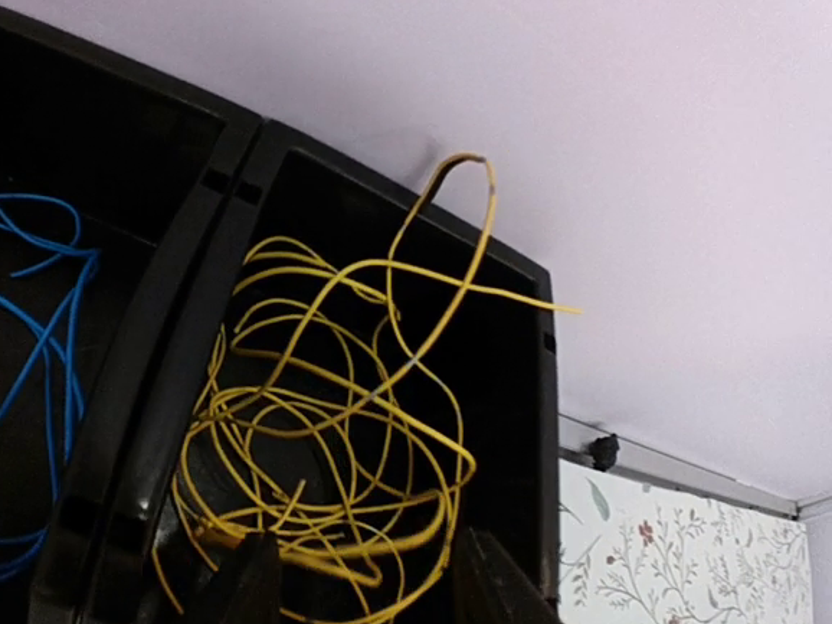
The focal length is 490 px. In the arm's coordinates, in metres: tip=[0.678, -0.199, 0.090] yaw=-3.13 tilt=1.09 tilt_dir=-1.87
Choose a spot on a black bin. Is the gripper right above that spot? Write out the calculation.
Black bin: pixel (23, 105)
Where the gripper would land: (253, 560)
Gap right in the picture: about -0.121 m
Gap up in the picture: about 0.124 m
Picture right, in the arm's axes = (cos(yaw), sin(yaw)) = (cos(-3.13), sin(-3.13)) = (-1.000, -0.012)
Picture up, in the arm's axes = (-sin(yaw), cos(yaw)) = (0.012, -1.000)
Move = gap right * picture right + gap up * picture up = -0.121 * (-1.000, -0.012) + 0.124 * (0.012, -1.000) = (0.122, -0.123) m
Goal = tip + move = (0.678, -0.199) + (0.122, -0.123) = (0.800, -0.322) m
Distance to move = sqrt(0.122^2 + (-0.123)^2) = 0.173 m
Lined up (within 0.02 m)? 0.173 >= 0.02, so no
